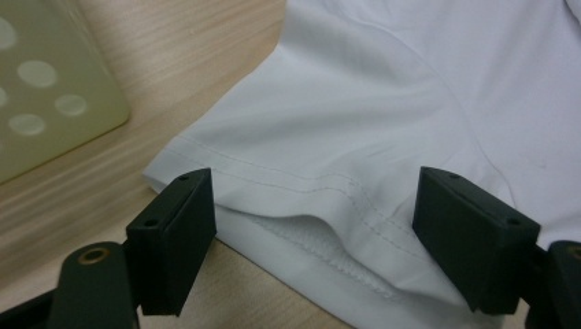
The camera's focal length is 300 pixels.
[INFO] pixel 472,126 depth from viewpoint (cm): 12
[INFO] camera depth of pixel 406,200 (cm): 10
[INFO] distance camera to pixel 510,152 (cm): 13
